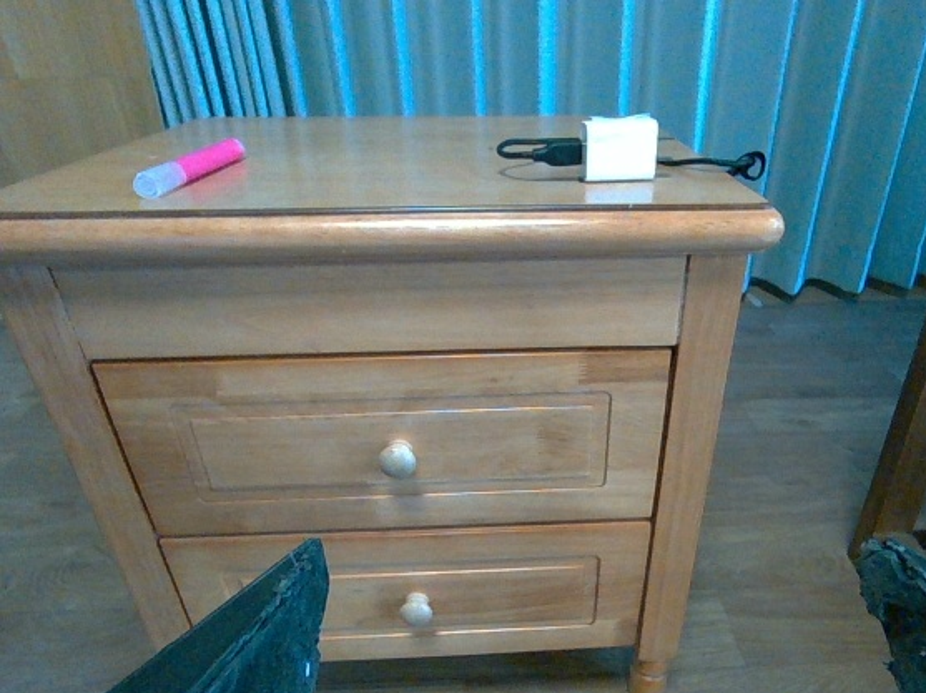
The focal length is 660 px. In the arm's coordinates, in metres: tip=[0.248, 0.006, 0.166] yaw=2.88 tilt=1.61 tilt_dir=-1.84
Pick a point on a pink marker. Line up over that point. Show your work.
Pink marker: at (157, 181)
Where the gripper would land: below the picture
Offset right in the picture ≈ -0.228 m
Offset up in the picture ≈ 0.323 m
Picture right, in the arm's axes = (cos(yaw), sin(yaw)) = (cos(2.88), sin(2.88)) = (-0.966, 0.259)
Picture up, in the arm's axes = (-sin(yaw), cos(yaw)) = (-0.259, -0.966)
Move = offset right · picture right + offset up · picture up = -0.228 · (-0.966, 0.259) + 0.323 · (-0.259, -0.966) = (0.137, -0.371) m
Target = tip + move = (0.248, 0.006) + (0.137, -0.371) = (0.385, -0.365) m
Distance to move = √(0.137² + (-0.371)²) = 0.395 m
Lined up before the move (within 0.02 m)? 0.395 ≥ 0.02, so no
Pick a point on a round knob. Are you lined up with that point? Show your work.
Round knob: at (396, 457)
Where the gripper would land: below the picture
Offset right in the picture ≈ -0.103 m
Offset up in the picture ≈ 0.301 m
Picture right, in the arm's axes = (cos(yaw), sin(yaw)) = (cos(2.88), sin(2.88)) = (-0.966, 0.259)
Picture up, in the arm's axes = (-sin(yaw), cos(yaw)) = (-0.259, -0.966)
Move = offset right · picture right + offset up · picture up = -0.103 · (-0.966, 0.259) + 0.301 · (-0.259, -0.966) = (0.022, -0.317) m
Target = tip + move = (0.248, 0.006) + (0.022, -0.317) = (0.270, -0.311) m
Distance to move = √(0.022² + (-0.317)²) = 0.318 m
Lined up (within 0.02 m)? 0.318 ≥ 0.02, so no
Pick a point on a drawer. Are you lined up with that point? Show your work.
Drawer: at (238, 447)
Where the gripper would land: below the picture
Offset right in the picture ≈ -0.214 m
Offset up in the picture ≈ 0.309 m
Picture right, in the arm's axes = (cos(yaw), sin(yaw)) = (cos(2.88), sin(2.88)) = (-0.966, 0.259)
Picture up, in the arm's axes = (-sin(yaw), cos(yaw)) = (-0.259, -0.966)
Move = offset right · picture right + offset up · picture up = -0.214 · (-0.966, 0.259) + 0.309 · (-0.259, -0.966) = (0.127, -0.354) m
Target = tip + move = (0.248, 0.006) + (0.127, -0.354) = (0.375, -0.348) m
Distance to move = √(0.127² + (-0.354)²) = 0.376 m
Lined up (within 0.02 m)? 0.376 ≥ 0.02, so no
